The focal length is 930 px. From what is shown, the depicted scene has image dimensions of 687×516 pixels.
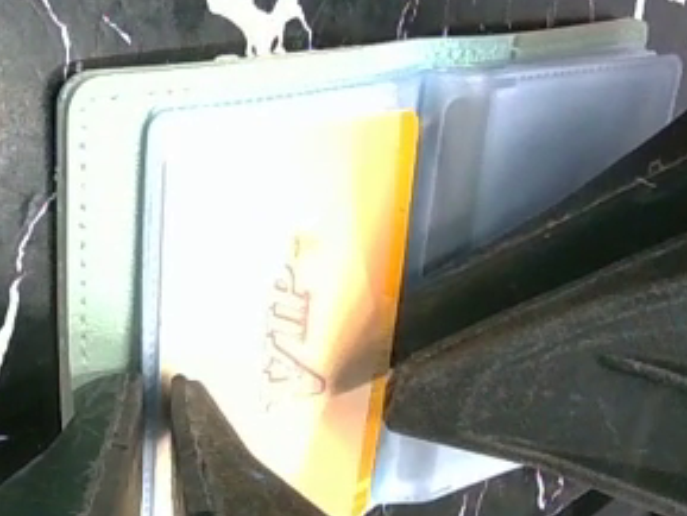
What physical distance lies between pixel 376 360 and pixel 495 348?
31 millimetres

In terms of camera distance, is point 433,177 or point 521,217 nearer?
point 433,177

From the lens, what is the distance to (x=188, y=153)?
0.140 metres

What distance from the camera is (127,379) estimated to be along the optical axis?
13.9cm

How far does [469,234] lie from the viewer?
0.640ft

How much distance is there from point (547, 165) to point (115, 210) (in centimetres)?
10.7

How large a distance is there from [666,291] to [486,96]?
0.052 m

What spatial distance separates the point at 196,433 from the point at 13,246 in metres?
0.037

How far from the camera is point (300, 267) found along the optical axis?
163mm

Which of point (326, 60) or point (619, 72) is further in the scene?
point (619, 72)

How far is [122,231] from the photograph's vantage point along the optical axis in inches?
5.35

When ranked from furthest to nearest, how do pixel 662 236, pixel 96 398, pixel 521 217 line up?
pixel 521 217
pixel 662 236
pixel 96 398

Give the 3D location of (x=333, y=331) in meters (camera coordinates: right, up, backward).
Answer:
(-0.002, -0.014, -0.174)

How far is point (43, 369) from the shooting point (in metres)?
0.135

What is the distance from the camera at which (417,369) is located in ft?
0.534

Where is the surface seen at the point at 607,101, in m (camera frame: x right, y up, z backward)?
(0.057, 0.034, -0.219)

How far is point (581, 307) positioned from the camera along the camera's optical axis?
158mm

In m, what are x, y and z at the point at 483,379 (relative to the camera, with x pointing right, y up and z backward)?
(0.023, -0.020, -0.162)

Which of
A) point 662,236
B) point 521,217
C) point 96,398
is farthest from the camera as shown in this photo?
point 521,217

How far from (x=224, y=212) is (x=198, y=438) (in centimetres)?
4.5

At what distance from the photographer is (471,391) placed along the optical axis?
0.163 meters

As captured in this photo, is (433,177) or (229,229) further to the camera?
(433,177)

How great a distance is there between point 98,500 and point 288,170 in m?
0.074
